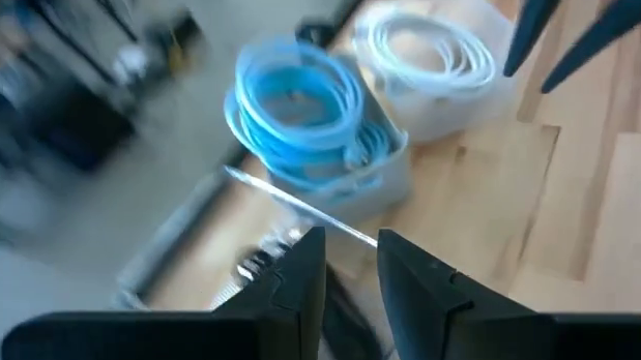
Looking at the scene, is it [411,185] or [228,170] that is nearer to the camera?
[411,185]

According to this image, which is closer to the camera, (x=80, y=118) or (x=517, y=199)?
(x=517, y=199)

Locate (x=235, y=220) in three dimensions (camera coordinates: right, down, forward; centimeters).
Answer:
(-10.7, 5.1, 42.2)

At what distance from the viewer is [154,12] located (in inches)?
132.60

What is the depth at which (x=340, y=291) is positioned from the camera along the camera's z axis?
12.43 inches

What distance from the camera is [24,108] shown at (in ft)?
7.015

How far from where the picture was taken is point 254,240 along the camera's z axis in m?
0.394

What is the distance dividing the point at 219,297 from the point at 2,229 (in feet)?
9.550

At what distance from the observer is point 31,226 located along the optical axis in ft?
7.376

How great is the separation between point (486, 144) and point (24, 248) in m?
2.767

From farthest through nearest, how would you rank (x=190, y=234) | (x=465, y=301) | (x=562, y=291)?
1. (x=190, y=234)
2. (x=562, y=291)
3. (x=465, y=301)

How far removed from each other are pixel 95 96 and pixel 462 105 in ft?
9.106

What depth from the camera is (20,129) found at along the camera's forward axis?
2081 mm

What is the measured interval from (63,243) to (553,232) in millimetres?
2497

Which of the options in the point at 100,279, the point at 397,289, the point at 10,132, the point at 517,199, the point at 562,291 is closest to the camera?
the point at 397,289

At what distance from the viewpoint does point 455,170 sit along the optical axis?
0.352 meters

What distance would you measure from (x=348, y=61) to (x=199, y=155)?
6.146ft

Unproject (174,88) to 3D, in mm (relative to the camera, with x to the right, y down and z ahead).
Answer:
(-1204, -756, 2764)

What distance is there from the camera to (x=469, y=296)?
6.3cm

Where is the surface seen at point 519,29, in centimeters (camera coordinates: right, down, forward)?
(11.8, -9.0, 19.9)

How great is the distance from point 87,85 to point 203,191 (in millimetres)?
2535

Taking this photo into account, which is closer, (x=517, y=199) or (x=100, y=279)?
(x=517, y=199)

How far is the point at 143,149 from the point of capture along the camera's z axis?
93.04 inches
